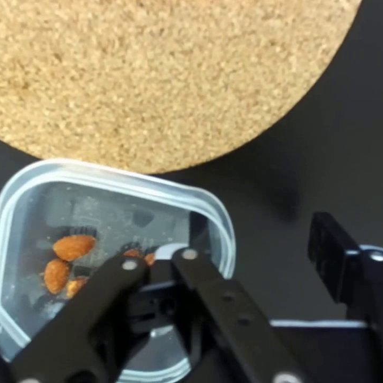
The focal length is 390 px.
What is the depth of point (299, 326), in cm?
9.6
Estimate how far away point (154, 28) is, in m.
0.150
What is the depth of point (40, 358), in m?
0.081
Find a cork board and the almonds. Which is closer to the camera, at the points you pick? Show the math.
Cork board: at (121, 85), depth ≈ 15.5 cm
Almonds: at (73, 247), depth ≈ 17.7 cm
Depths: 15.5 < 17.7
Closer: cork board
